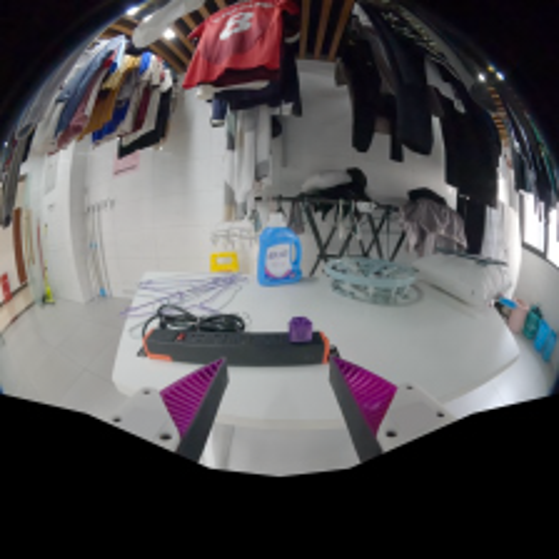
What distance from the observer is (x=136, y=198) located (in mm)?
1703

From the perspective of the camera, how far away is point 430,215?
1.098 m

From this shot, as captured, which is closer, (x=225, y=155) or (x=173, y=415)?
(x=173, y=415)

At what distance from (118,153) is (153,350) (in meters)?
1.706

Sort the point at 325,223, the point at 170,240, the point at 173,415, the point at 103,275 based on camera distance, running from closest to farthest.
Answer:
the point at 173,415 < the point at 325,223 < the point at 170,240 < the point at 103,275

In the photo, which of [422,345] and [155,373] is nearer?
[155,373]

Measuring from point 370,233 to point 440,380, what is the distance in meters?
1.668

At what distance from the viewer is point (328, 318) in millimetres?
515

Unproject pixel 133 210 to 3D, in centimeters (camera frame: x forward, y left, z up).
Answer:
(175.0, 146.8, 68.0)

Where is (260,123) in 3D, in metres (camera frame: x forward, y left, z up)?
(0.980, 0.105, 0.857)

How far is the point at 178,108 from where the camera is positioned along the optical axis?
4.475ft

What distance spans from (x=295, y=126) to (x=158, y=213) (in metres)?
1.456

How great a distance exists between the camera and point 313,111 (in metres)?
1.403

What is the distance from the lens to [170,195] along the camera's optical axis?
1711 millimetres

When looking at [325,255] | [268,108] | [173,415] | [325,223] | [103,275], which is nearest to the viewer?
[173,415]

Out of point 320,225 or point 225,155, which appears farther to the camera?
point 320,225

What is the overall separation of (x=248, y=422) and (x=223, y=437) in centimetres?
89.0

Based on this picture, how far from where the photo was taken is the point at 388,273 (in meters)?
0.703

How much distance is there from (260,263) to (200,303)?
232 millimetres

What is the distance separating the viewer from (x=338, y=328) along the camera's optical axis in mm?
468

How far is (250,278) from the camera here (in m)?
0.793

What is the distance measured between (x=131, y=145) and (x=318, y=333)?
1.766 m

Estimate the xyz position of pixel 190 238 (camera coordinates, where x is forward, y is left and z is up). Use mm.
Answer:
(1859, 811, 368)
